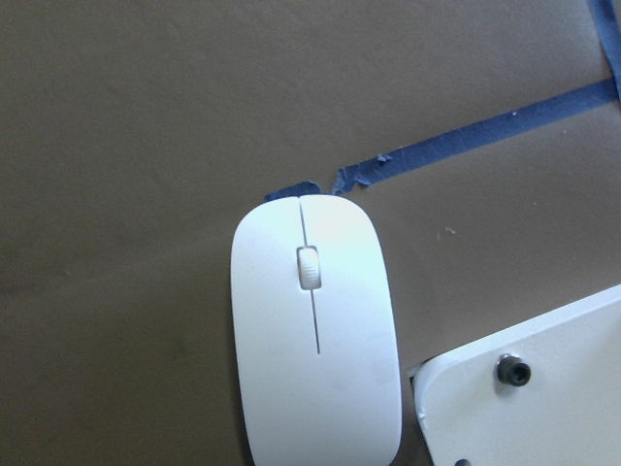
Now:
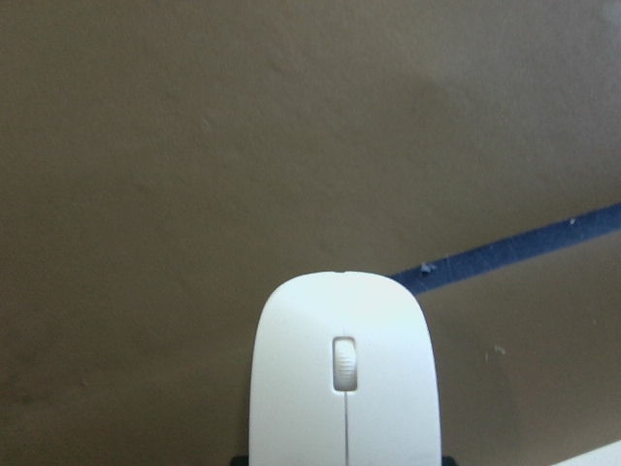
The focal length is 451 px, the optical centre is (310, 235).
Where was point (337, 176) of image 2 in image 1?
[297, 74]
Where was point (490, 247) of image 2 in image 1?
[440, 138]
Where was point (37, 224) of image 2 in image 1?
[13, 125]
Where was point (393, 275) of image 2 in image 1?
[352, 166]
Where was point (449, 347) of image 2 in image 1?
[405, 229]
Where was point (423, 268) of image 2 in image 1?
[379, 158]
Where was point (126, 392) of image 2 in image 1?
[107, 280]
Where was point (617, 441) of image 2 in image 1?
[556, 309]
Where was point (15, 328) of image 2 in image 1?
out of view
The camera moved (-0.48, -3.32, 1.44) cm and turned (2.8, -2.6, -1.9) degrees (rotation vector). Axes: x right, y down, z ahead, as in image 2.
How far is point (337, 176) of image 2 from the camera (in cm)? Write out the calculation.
In image 1: (297, 74)
Lens distortion: small
Corrected for the turn = (297, 74) rotated by (-2.8, 2.6, 1.9) degrees = (322, 98)
Parallax in y = 98 - 176 = -78 px
Pixels from centre = 98 - 235 = -137 px
Depth = (focal length × move down - pixels from centre × move ahead) / parallax = (451 × (-3.32) - (-137) × 1.44) / (-78) = (-1497.32 - (-197.28)) / (-78) = -1300.04 / (-78) = 16.7 cm
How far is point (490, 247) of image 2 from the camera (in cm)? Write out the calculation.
In image 1: (440, 138)
Lens distortion: small
Corrected for the turn = (440, 138) rotated by (-2.8, 2.6, 1.9) degrees = (464, 164)
Parallax in y = 164 - 247 = -83 px
Pixels from centre = 164 - 235 = -71 px
Depth = (focal length × move down - pixels from centre × move ahead) / parallax = (451 × (-3.32) - (-71) × 1.44) / (-83) = (-1497.32 - (-102.24)) / (-83) = -1395.08 / (-83) = 16.8 cm
